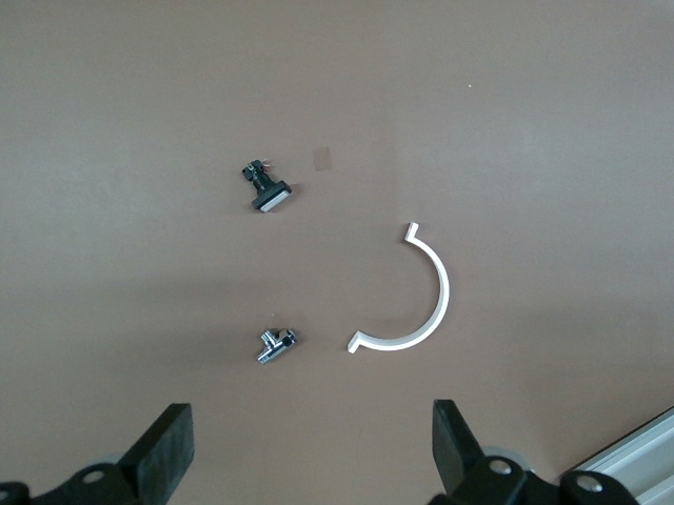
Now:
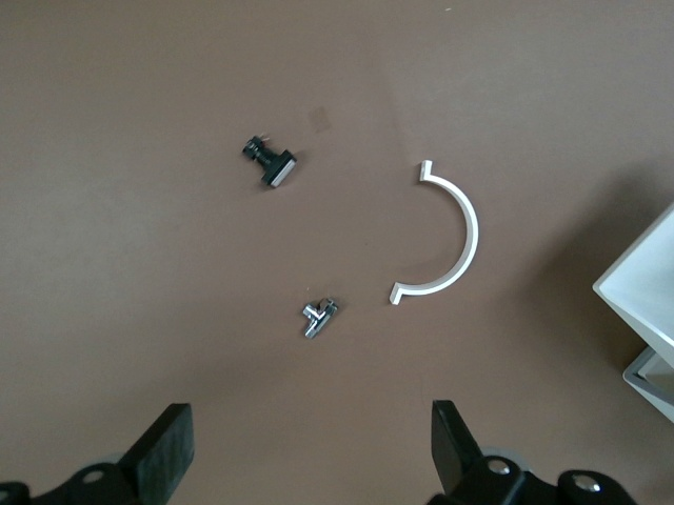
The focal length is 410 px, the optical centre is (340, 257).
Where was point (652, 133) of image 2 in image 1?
[640, 249]
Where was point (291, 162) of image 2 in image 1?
[284, 193]
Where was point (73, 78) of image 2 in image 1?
[103, 65]
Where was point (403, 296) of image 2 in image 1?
[361, 346]
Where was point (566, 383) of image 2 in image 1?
hidden
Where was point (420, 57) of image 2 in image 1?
[432, 124]
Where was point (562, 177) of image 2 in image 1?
[544, 270]
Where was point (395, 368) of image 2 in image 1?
[337, 413]
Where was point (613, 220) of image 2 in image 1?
[584, 324]
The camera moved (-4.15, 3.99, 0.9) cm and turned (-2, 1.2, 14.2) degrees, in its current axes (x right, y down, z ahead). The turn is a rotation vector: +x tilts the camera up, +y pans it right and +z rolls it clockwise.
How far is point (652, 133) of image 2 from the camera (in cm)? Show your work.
Match in image 1: (640, 249)
Lens distortion: small
Without the rotation = (640, 249) rotated by (2, -1.2, -14.2) degrees = (616, 163)
Shift in x = 616 - 652 = -36 px
Pixels from centre = 616 - 340 = 276 px
Depth = (focal length × move right - pixels from centre × move ahead) / shift = (410 × (-4.15) - 276 × 0.9) / (-36) = (-1701.5 - 248.4) / (-36) = -1949.9 / (-36) = 54.2 cm
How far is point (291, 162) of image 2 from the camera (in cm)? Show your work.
Match in image 1: (284, 193)
Lens distortion: small
Without the rotation = (284, 193) rotated by (2, -1.2, -14.2) degrees = (259, 195)
Shift in y = 195 - 162 = 33 px
Pixels from centre = 195 - 257 = -62 px
Depth = (focal length × move down - pixels from centre × move ahead) / shift = (410 × 3.99 - (-62) × 0.9) / 33 = (1635.9 - (-55.8)) / 33 = 1691.7 / 33 = 51.3 cm
